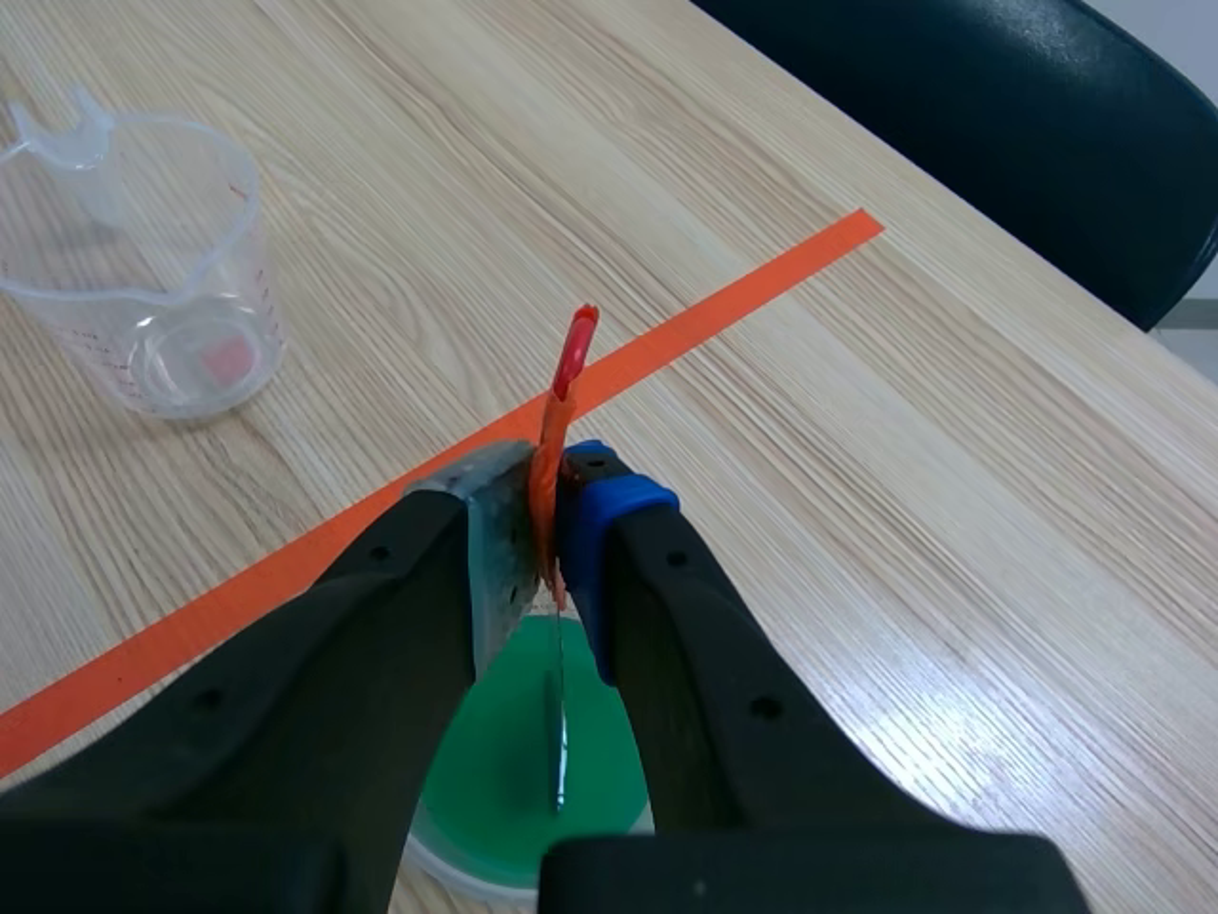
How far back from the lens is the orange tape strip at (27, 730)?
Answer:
242 mm
